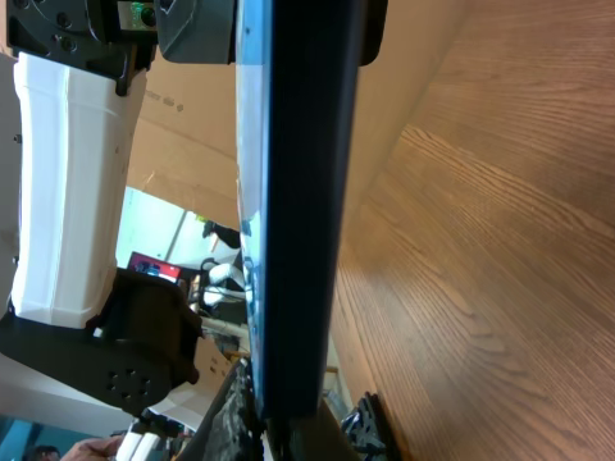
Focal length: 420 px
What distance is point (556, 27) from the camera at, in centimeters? 59 cm
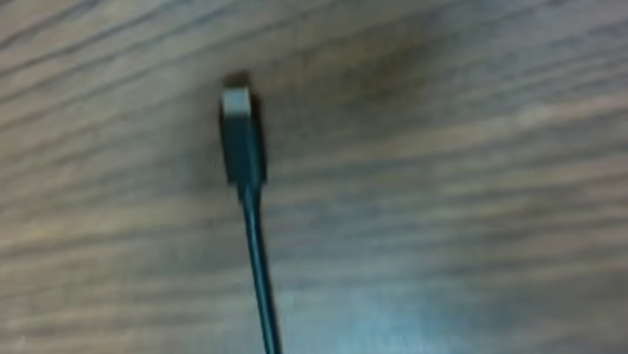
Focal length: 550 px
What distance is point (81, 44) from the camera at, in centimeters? 15 cm
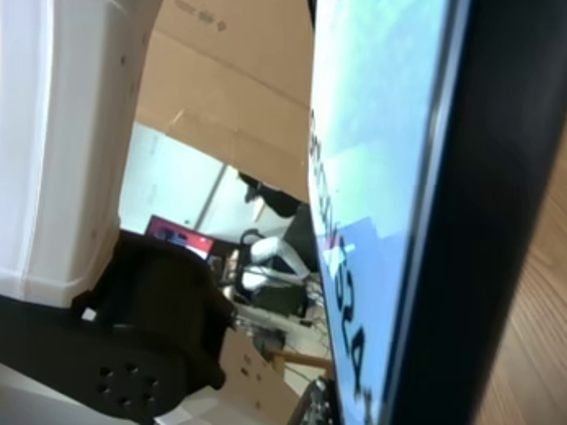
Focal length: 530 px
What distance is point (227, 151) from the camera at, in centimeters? 96 cm
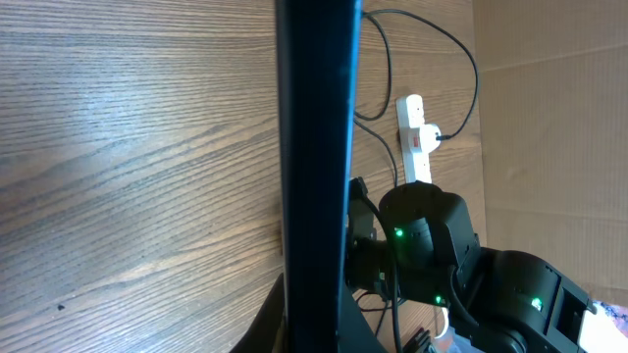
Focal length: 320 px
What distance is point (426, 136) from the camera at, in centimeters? 56 cm
